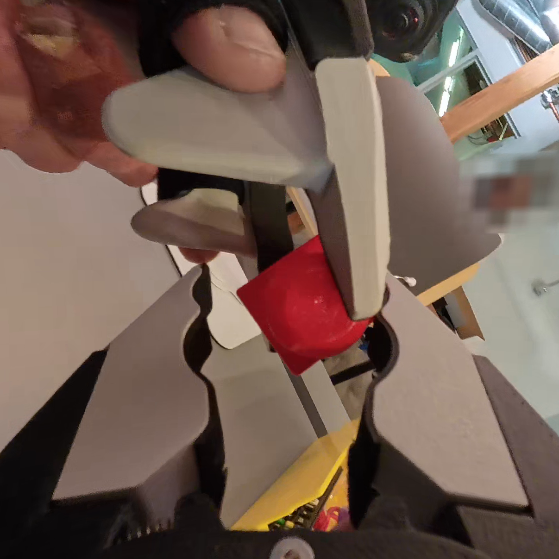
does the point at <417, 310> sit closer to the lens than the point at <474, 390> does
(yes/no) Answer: No
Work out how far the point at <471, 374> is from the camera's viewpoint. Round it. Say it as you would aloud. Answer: Eight centimetres
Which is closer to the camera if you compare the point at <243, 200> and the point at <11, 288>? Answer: The point at <243, 200>
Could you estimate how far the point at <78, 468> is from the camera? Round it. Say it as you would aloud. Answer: Six centimetres
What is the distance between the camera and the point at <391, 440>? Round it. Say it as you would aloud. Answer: Seven centimetres
